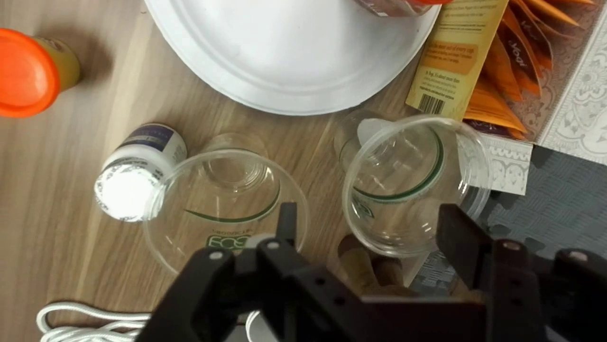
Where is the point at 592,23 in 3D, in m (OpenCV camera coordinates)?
(0.182, -0.094, 0.221)

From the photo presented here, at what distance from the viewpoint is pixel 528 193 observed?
41.9cm

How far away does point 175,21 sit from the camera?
9.22 inches

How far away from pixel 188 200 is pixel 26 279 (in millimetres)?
164

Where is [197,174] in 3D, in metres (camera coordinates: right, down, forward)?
(-0.094, 0.001, 0.302)

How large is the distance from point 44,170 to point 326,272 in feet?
0.929

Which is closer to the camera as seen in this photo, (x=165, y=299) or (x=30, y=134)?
(x=165, y=299)

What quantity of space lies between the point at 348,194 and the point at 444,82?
118 millimetres

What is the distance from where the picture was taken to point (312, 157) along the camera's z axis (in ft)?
1.031

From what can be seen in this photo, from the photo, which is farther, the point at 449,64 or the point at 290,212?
the point at 449,64

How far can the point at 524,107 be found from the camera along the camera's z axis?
0.843 ft

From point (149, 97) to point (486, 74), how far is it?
0.841ft

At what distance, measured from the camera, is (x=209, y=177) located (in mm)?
305

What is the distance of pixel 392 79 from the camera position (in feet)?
0.979

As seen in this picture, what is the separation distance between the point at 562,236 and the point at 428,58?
34.3 cm

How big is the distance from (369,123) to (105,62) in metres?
0.200

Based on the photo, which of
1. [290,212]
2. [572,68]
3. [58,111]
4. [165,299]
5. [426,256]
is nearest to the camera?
[165,299]

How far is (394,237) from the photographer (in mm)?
253

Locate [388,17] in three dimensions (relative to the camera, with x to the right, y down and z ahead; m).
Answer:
(0.064, -0.121, 0.270)

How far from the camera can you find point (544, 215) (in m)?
0.436

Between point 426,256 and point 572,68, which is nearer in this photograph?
point 572,68

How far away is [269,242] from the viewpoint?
12.1cm

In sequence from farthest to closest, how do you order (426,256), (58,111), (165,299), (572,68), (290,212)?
(426,256)
(58,111)
(572,68)
(290,212)
(165,299)
